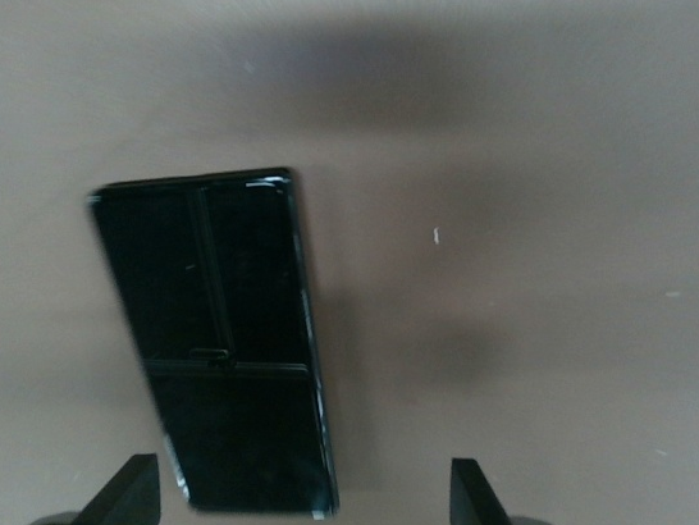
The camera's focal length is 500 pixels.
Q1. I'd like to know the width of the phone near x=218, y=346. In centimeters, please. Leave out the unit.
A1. 7.2

